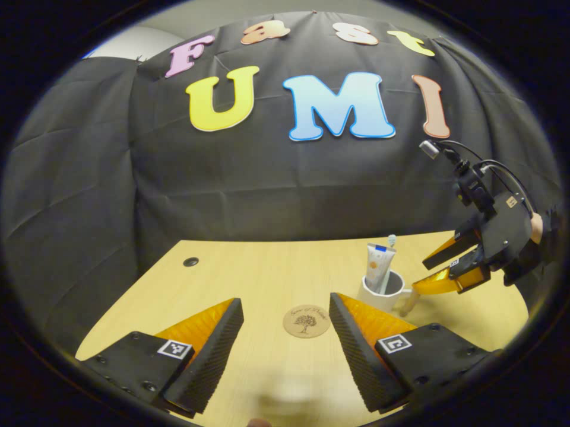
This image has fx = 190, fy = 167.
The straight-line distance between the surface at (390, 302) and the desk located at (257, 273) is 34 centimeters.
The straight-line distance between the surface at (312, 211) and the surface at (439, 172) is 63 centimeters.
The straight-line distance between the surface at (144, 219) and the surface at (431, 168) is 144 centimeters.
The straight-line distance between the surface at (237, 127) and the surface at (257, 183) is 29 centimeters.
